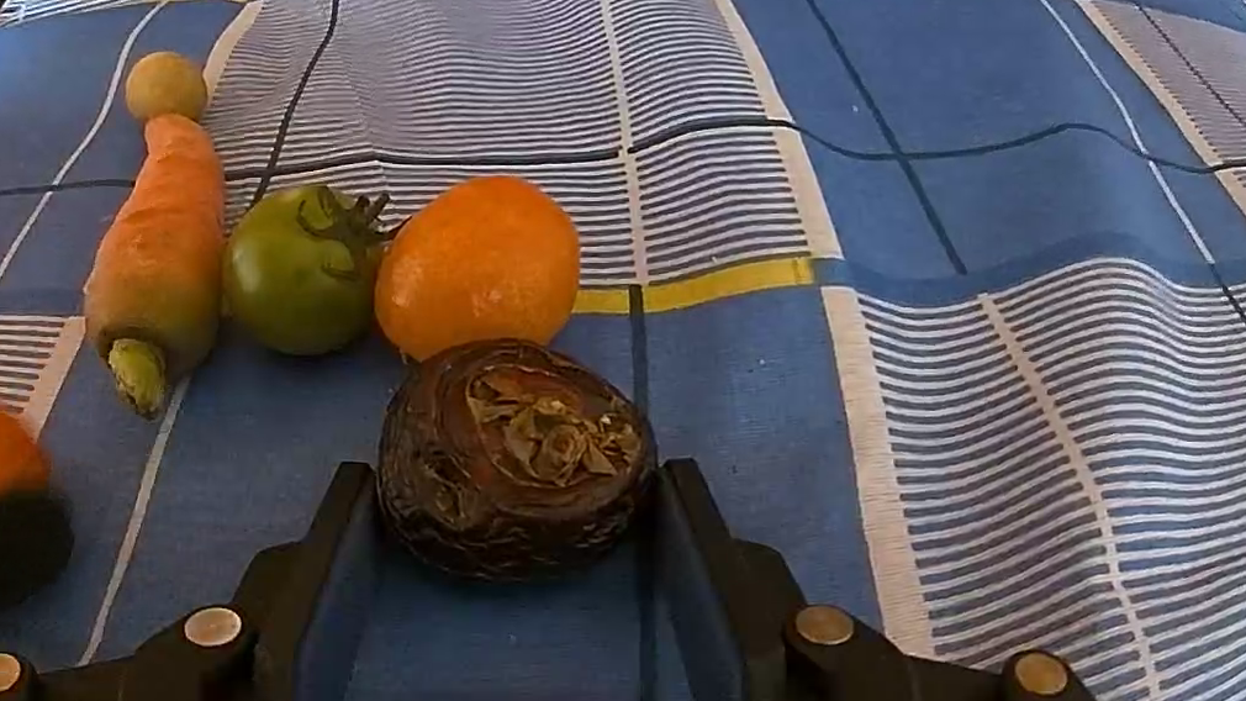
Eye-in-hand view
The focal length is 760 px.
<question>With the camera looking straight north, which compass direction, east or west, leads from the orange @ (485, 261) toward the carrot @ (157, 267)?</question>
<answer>west</answer>
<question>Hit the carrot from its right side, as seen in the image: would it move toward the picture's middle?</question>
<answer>no</answer>
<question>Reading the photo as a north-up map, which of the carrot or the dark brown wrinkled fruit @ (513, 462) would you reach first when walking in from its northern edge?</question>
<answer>the carrot</answer>
